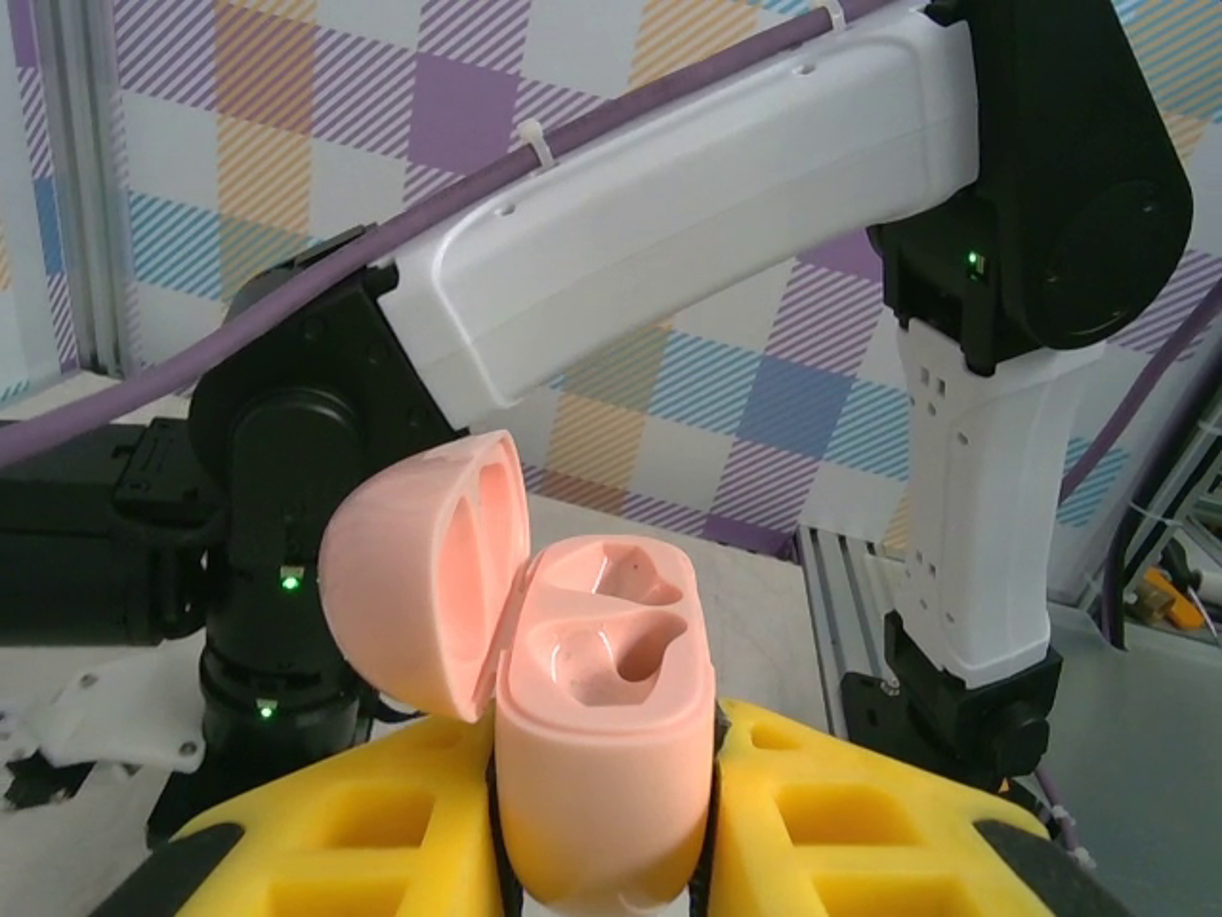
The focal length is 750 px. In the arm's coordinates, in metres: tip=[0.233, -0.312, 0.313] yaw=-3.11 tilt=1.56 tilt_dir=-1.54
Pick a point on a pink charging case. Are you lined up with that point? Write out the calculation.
Pink charging case: pixel (587, 644)
Where the gripper would land if lowered straight down: (606, 744)
Gap right in the image: about -0.006 m
Gap up in the image: about -0.006 m, after correcting for the viewing angle (in raw pixels, the point is above the landing spot)
Image right, in the arm's axes = (cos(yaw), sin(yaw)) = (cos(-3.11), sin(-3.11)) = (-1.000, -0.032)
Image up, in the arm's axes = (-sin(yaw), cos(yaw)) = (0.032, -1.000)
Move = gap right * image right + gap up * image up = -0.006 * (-1.000, -0.032) + (-0.006) * (0.032, -1.000) = (0.006, 0.006) m
Target = tip + move = (0.233, -0.312) + (0.006, 0.006) = (0.239, -0.306) m
Distance to move = sqrt(0.006^2 + 0.006^2) = 0.008 m
Lined up (within 0.02 m)? 0.008 < 0.02, so yes
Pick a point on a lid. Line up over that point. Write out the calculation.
Lid: pixel (426, 549)
Where the gripper would land if lowered straight down: (606, 744)
Gap right in the image: about -0.022 m
Gap up in the image: about -0.013 m, after correcting for the viewing angle (in raw pixels, the point is above the landing spot)
Image right, in the arm's axes = (cos(yaw), sin(yaw)) = (cos(-3.11), sin(-3.11)) = (-1.000, -0.032)
Image up, in the arm's axes = (-sin(yaw), cos(yaw)) = (0.032, -1.000)
Move = gap right * image right + gap up * image up = -0.022 * (-1.000, -0.032) + (-0.013) * (0.032, -1.000) = (0.022, 0.014) m
Target = tip + move = (0.233, -0.312) + (0.022, 0.014) = (0.255, -0.298) m
Distance to move = sqrt(0.022^2 + 0.014^2) = 0.026 m
Lined up already (within 0.02 m)? 0.026 >= 0.02, so no
